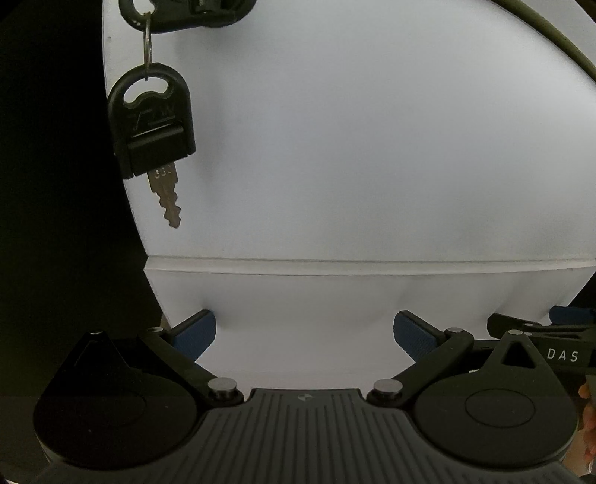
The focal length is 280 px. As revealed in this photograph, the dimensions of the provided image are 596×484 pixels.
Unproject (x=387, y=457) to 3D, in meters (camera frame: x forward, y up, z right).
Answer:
(0.042, -0.039, 0.015)

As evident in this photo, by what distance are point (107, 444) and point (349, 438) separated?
2.00 inches

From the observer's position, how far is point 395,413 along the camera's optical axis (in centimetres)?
5.4

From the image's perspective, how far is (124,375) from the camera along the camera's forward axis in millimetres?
60

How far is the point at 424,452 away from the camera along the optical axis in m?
0.041

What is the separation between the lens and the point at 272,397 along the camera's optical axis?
61 mm

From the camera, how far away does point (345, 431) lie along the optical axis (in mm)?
50

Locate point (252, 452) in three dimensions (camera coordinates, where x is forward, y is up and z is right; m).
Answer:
(0.043, -0.039, -0.011)

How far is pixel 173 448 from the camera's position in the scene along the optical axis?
0.133ft

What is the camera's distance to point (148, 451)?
0.123 ft

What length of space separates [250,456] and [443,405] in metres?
0.044

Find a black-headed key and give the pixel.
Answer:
(152, 123)

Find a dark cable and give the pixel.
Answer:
[551,33]

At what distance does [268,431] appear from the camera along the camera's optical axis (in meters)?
0.050

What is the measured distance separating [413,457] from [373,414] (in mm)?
15
